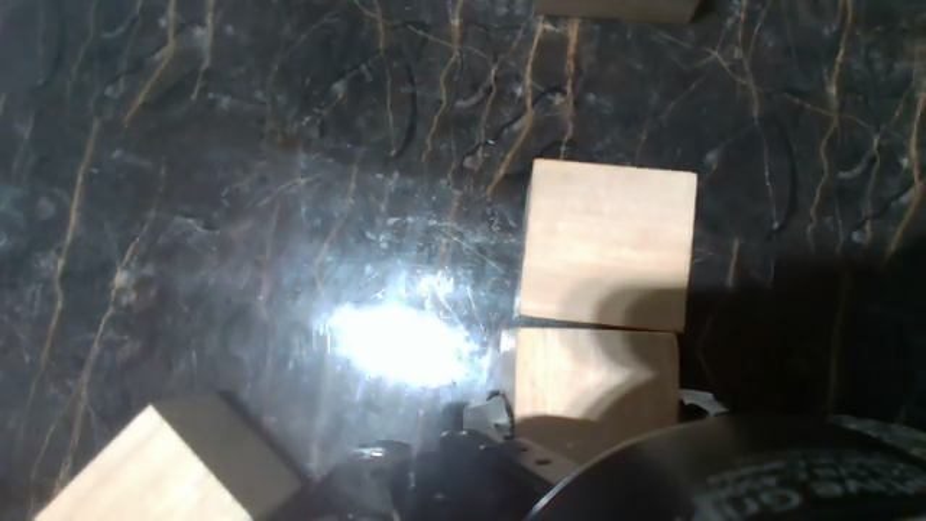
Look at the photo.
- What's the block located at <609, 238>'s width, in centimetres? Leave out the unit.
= 5.0
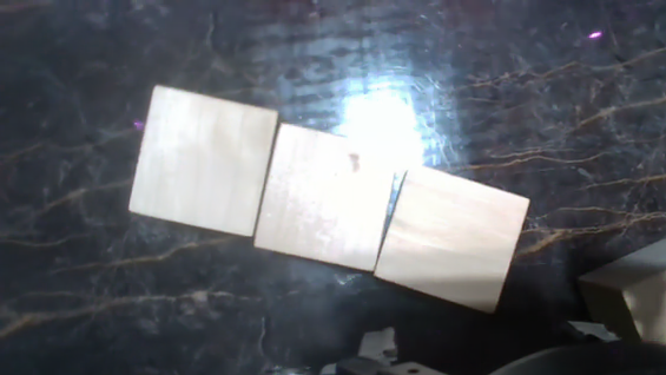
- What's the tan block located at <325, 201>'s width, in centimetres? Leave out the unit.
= 4.7
